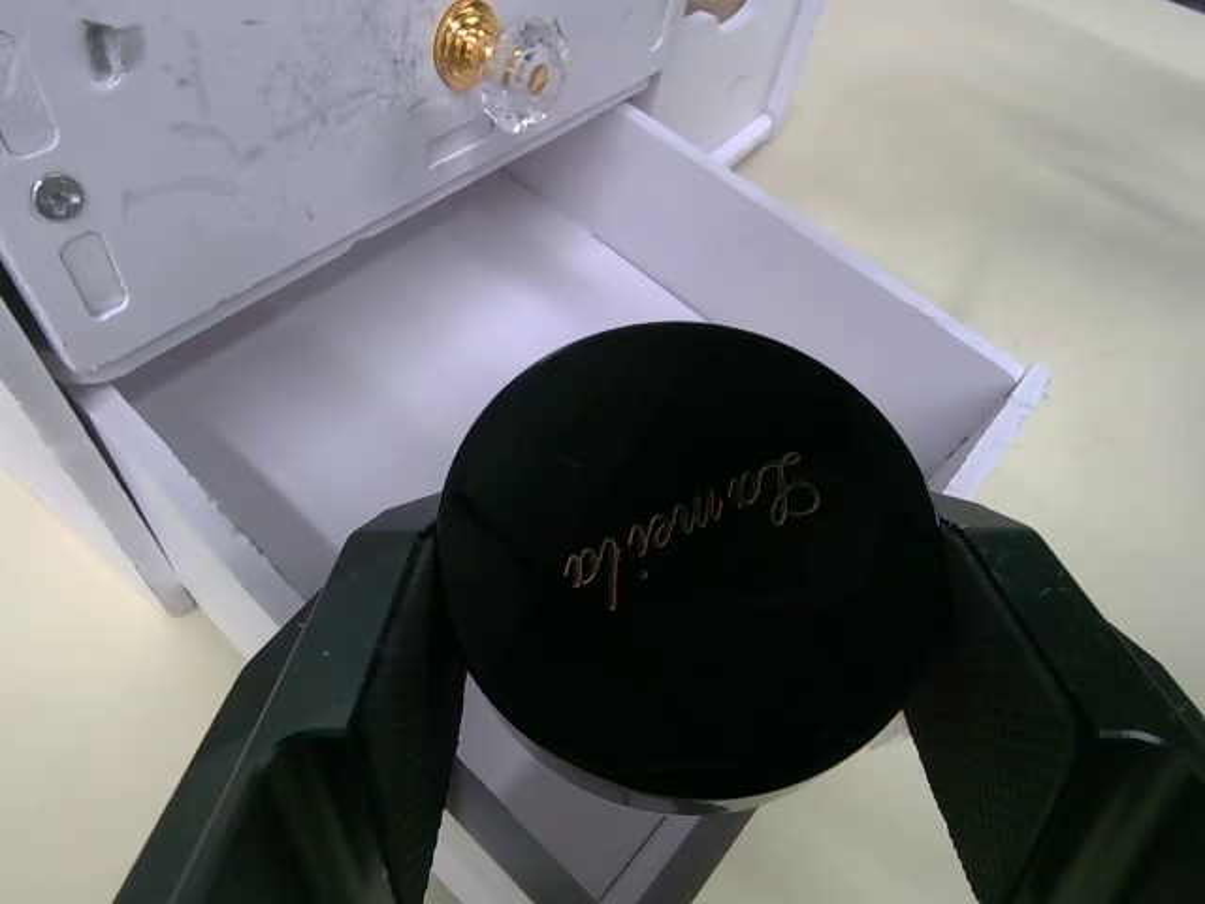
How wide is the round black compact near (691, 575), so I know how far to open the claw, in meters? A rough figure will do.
0.05 m, roughly.
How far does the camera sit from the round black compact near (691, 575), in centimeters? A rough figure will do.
That's 7 cm.
